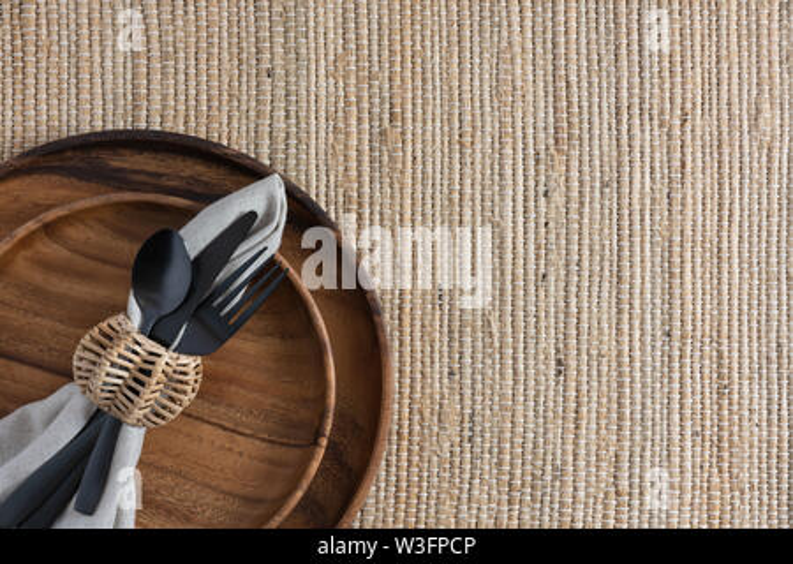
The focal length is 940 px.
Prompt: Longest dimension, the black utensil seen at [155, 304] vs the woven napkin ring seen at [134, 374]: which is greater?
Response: The black utensil

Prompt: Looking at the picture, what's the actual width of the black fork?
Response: 0.031 m

